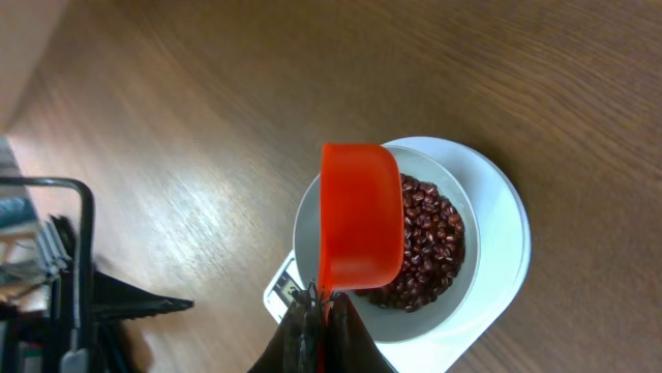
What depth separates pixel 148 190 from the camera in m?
0.461

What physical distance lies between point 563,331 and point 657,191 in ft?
0.356

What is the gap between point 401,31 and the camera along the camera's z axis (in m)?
0.315

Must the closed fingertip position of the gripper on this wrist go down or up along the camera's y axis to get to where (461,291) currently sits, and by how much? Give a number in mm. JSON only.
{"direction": "down", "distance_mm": 26}

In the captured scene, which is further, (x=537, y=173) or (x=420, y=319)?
(x=537, y=173)

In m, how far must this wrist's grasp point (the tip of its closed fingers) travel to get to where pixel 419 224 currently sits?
0.149

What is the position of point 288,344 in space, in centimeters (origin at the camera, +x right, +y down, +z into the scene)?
(-0.8, 3.0, 6.3)

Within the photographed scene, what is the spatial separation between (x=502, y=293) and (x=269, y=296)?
20.1 cm

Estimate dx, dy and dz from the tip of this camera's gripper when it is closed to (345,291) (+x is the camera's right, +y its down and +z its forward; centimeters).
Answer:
(1.3, 4.1, 14.7)

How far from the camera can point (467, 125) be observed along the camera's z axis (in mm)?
274

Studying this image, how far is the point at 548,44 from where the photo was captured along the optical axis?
255mm

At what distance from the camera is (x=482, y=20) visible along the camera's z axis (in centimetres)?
28.2

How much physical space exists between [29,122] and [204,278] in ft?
1.995

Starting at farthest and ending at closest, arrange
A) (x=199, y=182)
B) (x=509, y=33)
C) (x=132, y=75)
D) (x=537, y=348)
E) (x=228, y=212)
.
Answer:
(x=132, y=75), (x=199, y=182), (x=228, y=212), (x=509, y=33), (x=537, y=348)

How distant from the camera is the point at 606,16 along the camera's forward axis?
241 millimetres

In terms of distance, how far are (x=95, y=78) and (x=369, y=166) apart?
0.661 metres

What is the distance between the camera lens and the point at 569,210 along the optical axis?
233 mm

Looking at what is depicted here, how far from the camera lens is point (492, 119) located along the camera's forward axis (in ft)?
0.872

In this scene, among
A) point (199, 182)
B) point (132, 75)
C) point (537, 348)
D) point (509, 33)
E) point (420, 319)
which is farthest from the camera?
point (132, 75)

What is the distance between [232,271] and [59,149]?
0.479m

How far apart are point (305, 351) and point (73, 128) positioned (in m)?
0.705

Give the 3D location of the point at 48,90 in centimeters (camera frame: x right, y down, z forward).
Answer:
(-56.1, -19.0, 66.6)

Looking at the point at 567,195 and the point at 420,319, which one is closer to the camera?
the point at 420,319

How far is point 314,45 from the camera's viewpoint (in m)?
0.361

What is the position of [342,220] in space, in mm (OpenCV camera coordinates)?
(4, 10, 95)

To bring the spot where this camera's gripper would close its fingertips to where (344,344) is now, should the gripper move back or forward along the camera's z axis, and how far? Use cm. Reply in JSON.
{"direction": "back", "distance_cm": 3.2}

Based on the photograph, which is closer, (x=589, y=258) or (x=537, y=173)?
(x=589, y=258)
